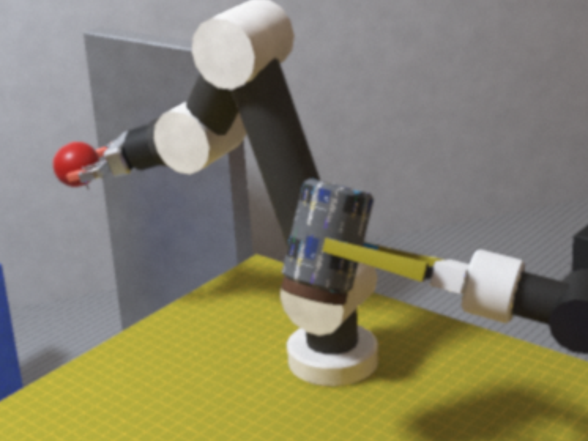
> Of point (290, 358) and the jar at (309, 235), which has the smaller depth? Reply in plain English.
Should be the jar at (309, 235).
> Tell me the distance from the viewpoint to point (178, 65). Reply in plain English.
That's 8.2ft.
> Looking at this photo, what's the depth of point (278, 96)? Reply in plain English.
Somewhere near 4.5ft.
> Which is nearer in depth, point (213, 148) or point (434, 274)? Reply in plain English.
Point (434, 274).
> What depth does the camera see point (278, 55) at? Reply in plain English.
Around 4.6ft.
